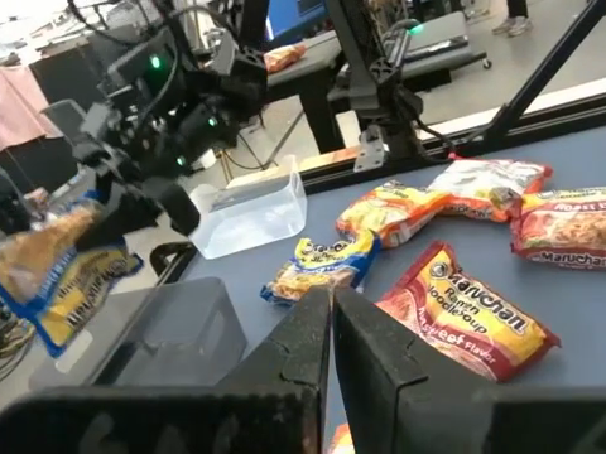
Measure the sideways offset of the blue-yellow Soy Sauce noodle packet @ (332, 265) from the jaws.
Right by 1.3 inches.

How far does the orange-red Maruchan packet @ (442, 303) sit to either side of the jaws?
Right by 4.5 inches.

How much up or down, in end-effector terms, separates the jaws' aim from the orange-red Maruchan packet @ (442, 303)?
Down by 4.7 inches.

The blue-yellow Soy Sauce noodle packet @ (332, 265): still ahead of the fingertips after they advance 30 inches in the direction they face?
No.

